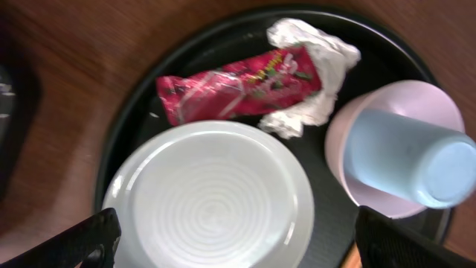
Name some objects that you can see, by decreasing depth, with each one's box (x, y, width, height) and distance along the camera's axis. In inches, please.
black round tray: [94, 5, 357, 263]; 9.3 in
white plastic lid: [104, 121, 210, 147]; 9.0 in
pink cup: [325, 80, 139, 138]; 8.5 in
crumpled white tissue: [259, 19, 102, 119]; 8.3 in
red snack wrapper: [156, 45, 165, 81]; 8.2 in
black plastic object: [0, 29, 41, 171]; 7.6 in
light blue cup: [344, 109, 132, 99]; 6.4 in

